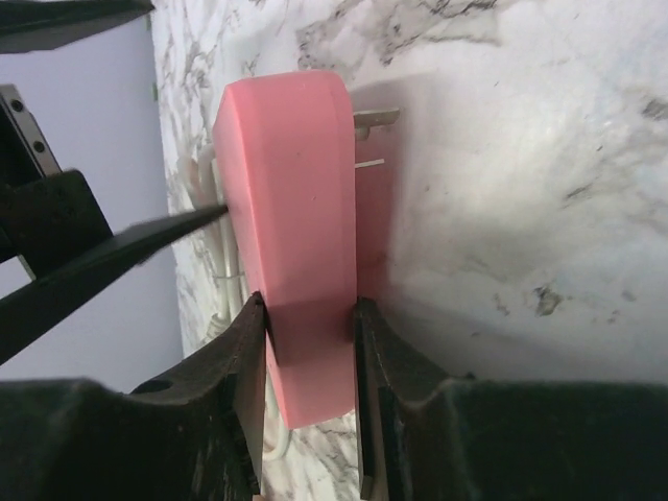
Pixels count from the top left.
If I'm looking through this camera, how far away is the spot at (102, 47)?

Around 608mm.

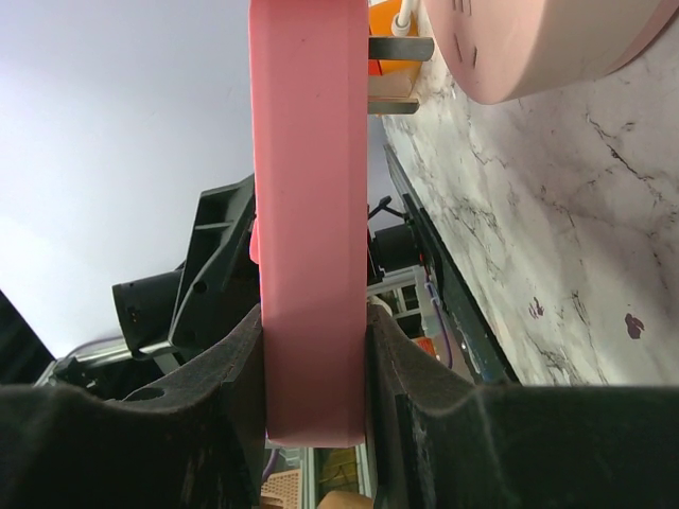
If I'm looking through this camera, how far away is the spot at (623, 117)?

Around 103mm.

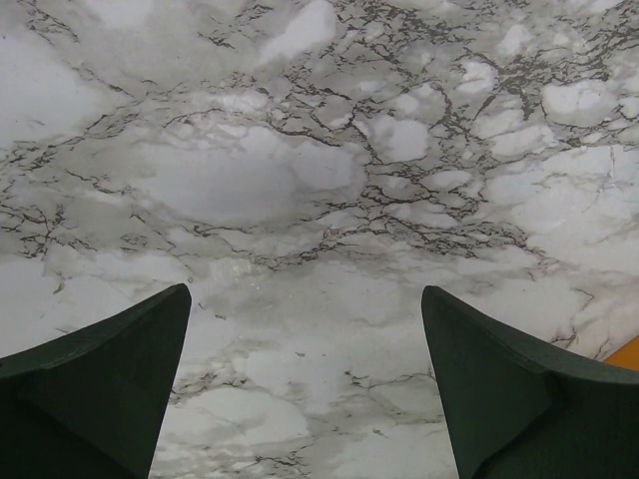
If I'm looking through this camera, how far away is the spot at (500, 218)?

Around 219mm.

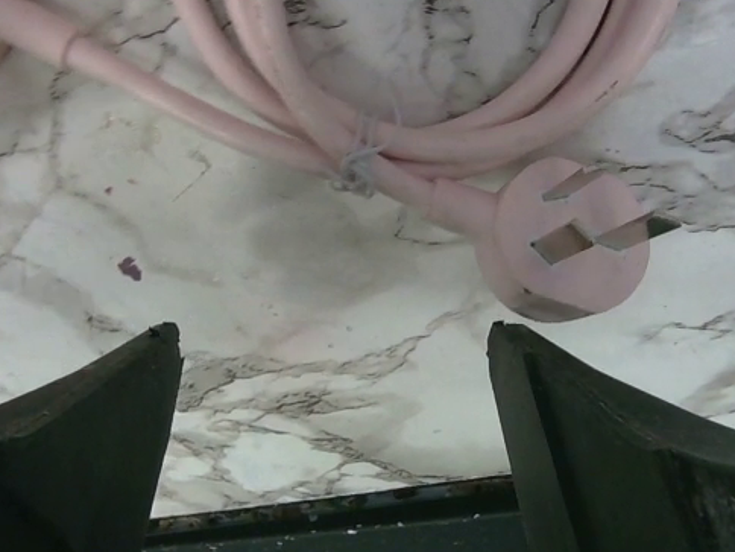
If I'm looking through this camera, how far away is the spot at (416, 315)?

Around 187mm.

